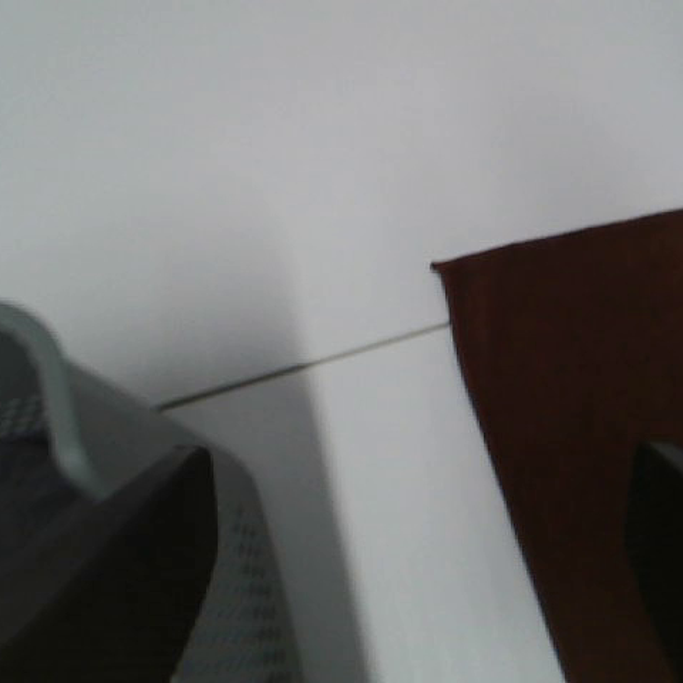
What forward distance along the tool axis separates the fingertips from the basket at column 53, row 413 (millimetres)?
Answer:
101 mm
Sideways, where's the basket at column 53, row 413 compared to the fingertips (millimetres)?
Answer:
116 mm left
